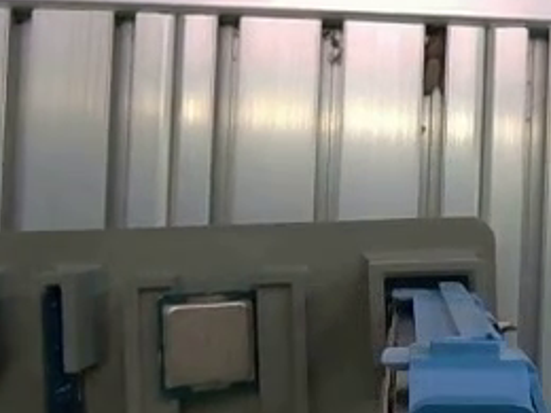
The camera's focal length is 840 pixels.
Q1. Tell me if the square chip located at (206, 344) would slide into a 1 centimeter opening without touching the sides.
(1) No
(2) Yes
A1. 1

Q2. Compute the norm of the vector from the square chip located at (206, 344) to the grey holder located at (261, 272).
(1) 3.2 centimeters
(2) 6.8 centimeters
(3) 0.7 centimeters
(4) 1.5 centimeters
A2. 1

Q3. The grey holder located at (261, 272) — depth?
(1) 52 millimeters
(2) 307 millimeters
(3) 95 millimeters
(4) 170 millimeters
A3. 2

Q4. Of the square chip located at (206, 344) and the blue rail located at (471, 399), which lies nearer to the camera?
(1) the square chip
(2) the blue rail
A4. 2

